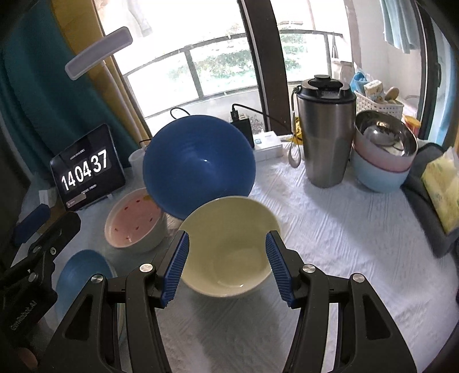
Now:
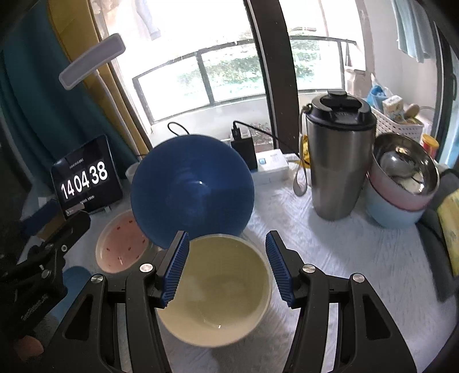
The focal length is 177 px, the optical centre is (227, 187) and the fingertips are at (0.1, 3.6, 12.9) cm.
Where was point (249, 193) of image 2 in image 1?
[251, 166]
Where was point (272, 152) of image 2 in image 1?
[266, 134]
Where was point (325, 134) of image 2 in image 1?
[314, 108]
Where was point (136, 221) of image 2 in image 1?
[150, 192]
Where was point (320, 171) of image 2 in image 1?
[312, 141]
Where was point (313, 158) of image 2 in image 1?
[305, 129]
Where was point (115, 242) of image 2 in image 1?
[123, 223]
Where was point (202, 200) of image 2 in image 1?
[208, 176]
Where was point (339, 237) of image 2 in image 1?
[333, 201]
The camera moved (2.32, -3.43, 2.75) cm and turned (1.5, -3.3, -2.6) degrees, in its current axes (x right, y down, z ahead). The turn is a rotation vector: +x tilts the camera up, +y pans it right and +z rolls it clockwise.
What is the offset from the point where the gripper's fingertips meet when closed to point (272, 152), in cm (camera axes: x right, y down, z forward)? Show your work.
Same point in image 1: (266, 134)
Lens distortion: too large to triangulate
Depth by eye ≈ 35.3 cm
Right of the camera ≈ 9.3 cm
Down from the camera ≈ -7.1 cm
Offset = (right, down, depth) − fingertips = (9.3, -7.1, 35.3) − (0.1, 3.6, 12.9) = (9.2, -10.7, 22.4) cm
Between the fingers? no
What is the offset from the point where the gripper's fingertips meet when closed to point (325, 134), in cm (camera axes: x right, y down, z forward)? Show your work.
Same point in image 1: (314, 108)
Lens distortion: too large to triangulate
Depth by eye ≈ 15.2 cm
Right of the camera ≈ 9.9 cm
Down from the camera ≈ -5.3 cm
Offset = (right, down, depth) − fingertips = (9.9, -5.3, 15.2) − (0.1, 3.6, 12.9) = (9.8, -8.9, 2.3) cm
Between the fingers? no
